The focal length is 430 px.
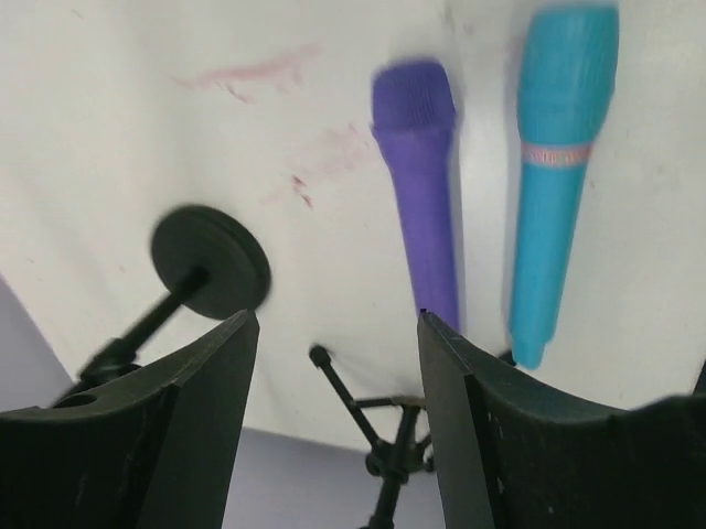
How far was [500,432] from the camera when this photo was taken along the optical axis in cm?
6.7

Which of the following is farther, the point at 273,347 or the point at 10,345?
the point at 10,345

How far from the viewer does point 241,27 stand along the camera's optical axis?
270 mm

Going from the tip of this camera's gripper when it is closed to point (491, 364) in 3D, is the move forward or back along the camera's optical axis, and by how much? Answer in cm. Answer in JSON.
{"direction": "back", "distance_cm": 5.2}

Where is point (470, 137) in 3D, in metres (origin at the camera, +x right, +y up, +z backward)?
(0.070, 0.081, -0.263)

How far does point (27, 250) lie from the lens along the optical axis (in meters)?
0.471

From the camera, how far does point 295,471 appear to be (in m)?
0.524

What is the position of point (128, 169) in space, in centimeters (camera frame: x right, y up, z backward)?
(-19.2, 8.5, -36.2)

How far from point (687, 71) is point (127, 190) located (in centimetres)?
40.1

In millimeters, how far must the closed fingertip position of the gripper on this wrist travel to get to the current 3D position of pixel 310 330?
254

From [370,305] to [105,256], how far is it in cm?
27.8

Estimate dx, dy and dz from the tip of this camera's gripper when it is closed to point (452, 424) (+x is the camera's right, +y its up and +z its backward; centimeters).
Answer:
(2.9, -1.7, 5.0)

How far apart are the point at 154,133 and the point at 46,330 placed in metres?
0.374

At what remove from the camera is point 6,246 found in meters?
0.478

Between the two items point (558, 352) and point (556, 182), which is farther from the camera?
point (558, 352)

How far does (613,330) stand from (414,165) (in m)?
0.193

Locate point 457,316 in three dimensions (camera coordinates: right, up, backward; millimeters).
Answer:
(74, -35, -316)

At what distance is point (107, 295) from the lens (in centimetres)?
46.9

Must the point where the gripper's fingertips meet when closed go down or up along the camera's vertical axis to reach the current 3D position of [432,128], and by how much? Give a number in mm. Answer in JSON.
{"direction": "up", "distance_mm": 92}

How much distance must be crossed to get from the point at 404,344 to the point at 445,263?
0.114m

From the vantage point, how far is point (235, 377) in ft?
0.400

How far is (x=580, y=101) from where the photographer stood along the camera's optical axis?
0.655ft

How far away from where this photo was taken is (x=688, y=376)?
0.306m

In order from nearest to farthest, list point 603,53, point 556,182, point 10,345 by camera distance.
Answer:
point 603,53, point 556,182, point 10,345

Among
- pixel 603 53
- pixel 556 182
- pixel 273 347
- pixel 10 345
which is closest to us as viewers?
pixel 603 53

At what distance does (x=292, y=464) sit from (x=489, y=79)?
47.8cm

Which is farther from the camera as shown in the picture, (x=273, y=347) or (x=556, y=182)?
(x=273, y=347)
